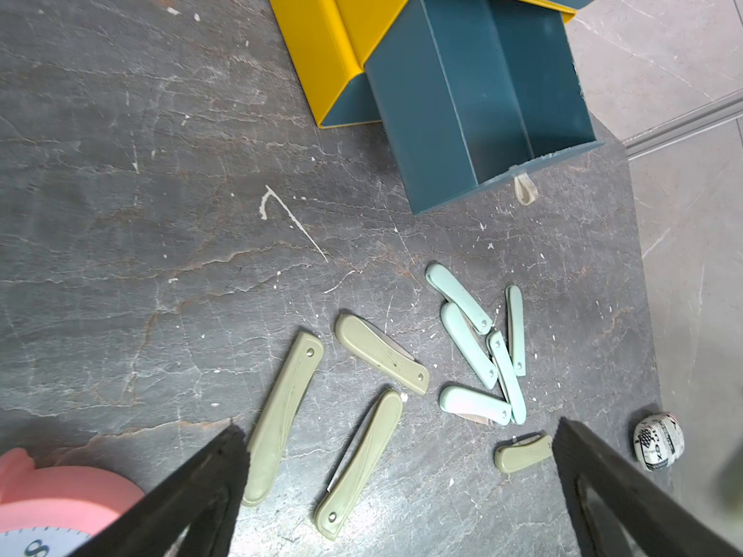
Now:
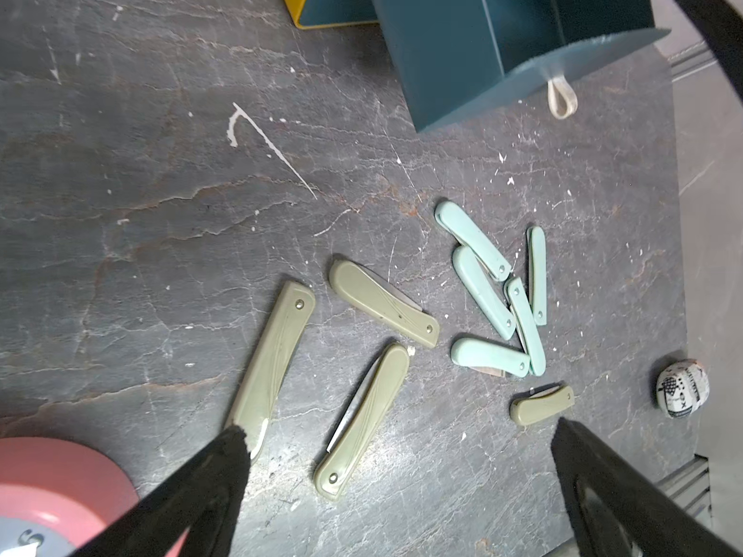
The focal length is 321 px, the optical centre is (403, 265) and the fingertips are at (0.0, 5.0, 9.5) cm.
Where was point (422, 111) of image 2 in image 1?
[417, 200]
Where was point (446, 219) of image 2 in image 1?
[435, 279]
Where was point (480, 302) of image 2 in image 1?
[465, 353]
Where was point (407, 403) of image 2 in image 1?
[399, 447]
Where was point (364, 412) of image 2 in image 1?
[361, 454]
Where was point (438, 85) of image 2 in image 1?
[429, 183]
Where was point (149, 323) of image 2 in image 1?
[185, 366]
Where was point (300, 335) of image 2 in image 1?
[309, 380]
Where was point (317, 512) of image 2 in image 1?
[315, 552]
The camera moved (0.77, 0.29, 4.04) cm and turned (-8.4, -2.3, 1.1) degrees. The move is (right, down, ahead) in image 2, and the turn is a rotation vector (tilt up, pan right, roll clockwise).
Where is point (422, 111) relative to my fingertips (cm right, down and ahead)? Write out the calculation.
Same point in image 1: (417, 200)
Lens distortion: small, but non-square pixels can throw off triangulation
Depth by eye ≈ 15.8 cm
Right of the camera ≈ 0.9 cm
Down from the camera ≈ -7.1 cm
Offset = (right, down, depth) - fingertips = (0.9, -7.1, 15.8) - (0.0, 5.0, 9.5) = (0.9, -12.1, 6.3) cm
Would the fingertips close on that exact spot? no
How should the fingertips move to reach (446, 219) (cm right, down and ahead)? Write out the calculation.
Same point in image 1: (435, 279)
Lens distortion: small, but non-square pixels can throw off triangulation
Depth by eye ≈ 26.9 cm
Right of the camera ≈ 3.6 cm
Down from the camera ≈ -3.5 cm
Offset = (right, down, depth) - fingertips = (3.6, -3.5, 26.9) - (0.0, 5.0, 9.5) = (3.6, -8.5, 17.4) cm
Would the fingertips close on that exact spot? no
